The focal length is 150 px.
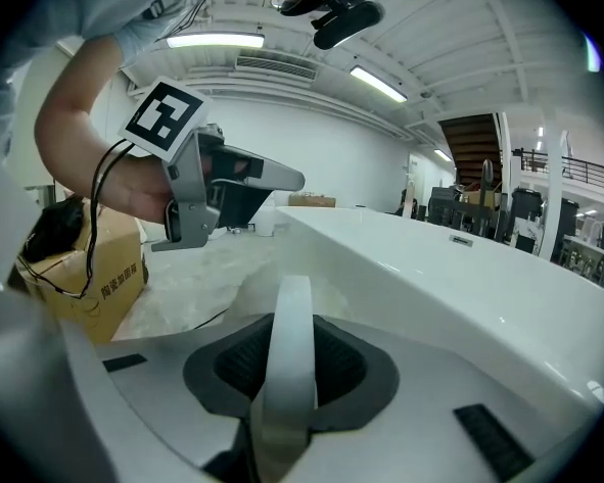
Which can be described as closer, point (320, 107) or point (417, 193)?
point (320, 107)

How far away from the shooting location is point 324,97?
2289 mm

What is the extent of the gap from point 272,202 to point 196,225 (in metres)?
2.73

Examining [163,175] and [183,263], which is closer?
[163,175]

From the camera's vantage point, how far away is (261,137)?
2.60 m

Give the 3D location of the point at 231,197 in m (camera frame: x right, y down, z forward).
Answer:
(-0.081, -0.051, 0.165)

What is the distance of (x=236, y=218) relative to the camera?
0.610 feet

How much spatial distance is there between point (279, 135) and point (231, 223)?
329.0cm

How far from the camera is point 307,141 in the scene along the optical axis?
9.532 ft

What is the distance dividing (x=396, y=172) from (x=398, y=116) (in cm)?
151.0

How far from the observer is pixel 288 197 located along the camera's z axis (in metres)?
3.16

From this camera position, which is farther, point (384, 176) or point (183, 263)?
point (384, 176)

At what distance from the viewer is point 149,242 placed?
5.831 ft

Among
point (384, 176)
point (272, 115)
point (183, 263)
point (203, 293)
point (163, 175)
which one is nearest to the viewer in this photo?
point (163, 175)

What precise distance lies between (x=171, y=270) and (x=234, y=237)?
1.25 meters

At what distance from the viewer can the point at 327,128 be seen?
2.95m

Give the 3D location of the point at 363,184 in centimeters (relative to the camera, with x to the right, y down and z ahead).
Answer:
(153.0, -141.4, 359.9)

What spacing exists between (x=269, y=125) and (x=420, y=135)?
3.91 meters

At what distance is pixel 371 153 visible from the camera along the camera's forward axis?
3454 mm

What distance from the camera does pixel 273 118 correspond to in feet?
8.41

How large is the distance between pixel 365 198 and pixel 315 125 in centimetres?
210.6

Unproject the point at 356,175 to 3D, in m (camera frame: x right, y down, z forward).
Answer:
(1.311, -1.590, 3.468)

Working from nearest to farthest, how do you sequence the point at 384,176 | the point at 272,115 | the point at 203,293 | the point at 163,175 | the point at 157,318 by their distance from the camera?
1. the point at 163,175
2. the point at 157,318
3. the point at 203,293
4. the point at 272,115
5. the point at 384,176
